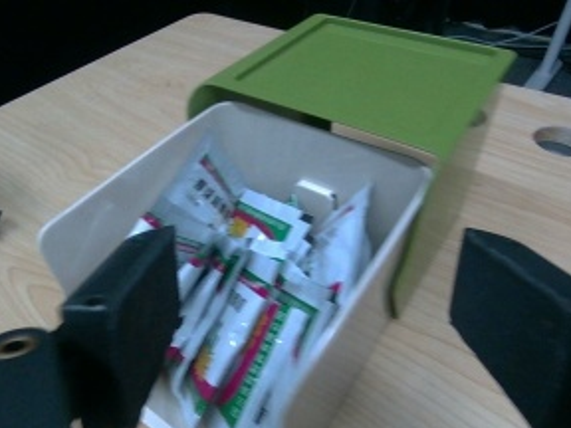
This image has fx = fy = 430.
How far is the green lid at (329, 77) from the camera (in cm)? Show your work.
Physical size ≈ 13.9 cm
Endpoints: (236, 62), (482, 103)
Size in the image = √((482 - 236)² + (103 - 62)²) = 249 px
Distance from the camera = focal length × physical size / size in the image = 430 × 13.9 / 249 = 24.0 cm
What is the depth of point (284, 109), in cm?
23.8
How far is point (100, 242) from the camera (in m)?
0.219
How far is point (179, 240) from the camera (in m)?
0.223
